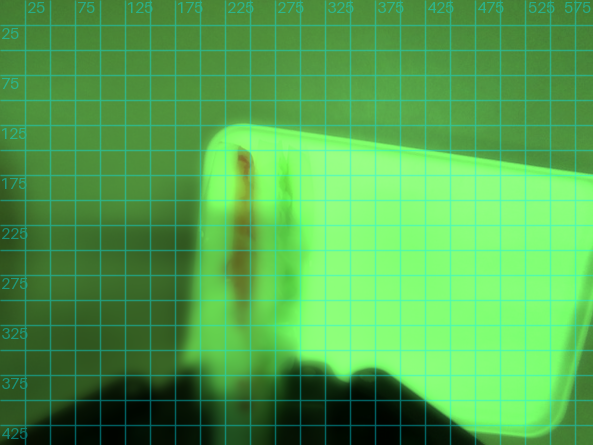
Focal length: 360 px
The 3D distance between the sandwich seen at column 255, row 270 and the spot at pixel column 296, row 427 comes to 5.5 cm.
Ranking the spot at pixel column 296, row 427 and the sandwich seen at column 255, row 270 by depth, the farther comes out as the sandwich seen at column 255, row 270.
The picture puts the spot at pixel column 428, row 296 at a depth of 34.6 cm.
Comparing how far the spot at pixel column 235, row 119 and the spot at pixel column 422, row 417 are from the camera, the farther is the spot at pixel column 235, row 119.
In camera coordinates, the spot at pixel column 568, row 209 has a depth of 33.8 cm.
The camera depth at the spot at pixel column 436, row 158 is 32.8 cm.
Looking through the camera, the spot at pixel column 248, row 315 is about 12.2 cm away.
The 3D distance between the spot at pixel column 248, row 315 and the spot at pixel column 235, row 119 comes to 23.8 cm.
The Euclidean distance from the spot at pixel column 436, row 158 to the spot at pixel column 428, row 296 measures 13.1 cm.
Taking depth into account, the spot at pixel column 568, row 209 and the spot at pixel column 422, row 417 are 33.5 cm apart.
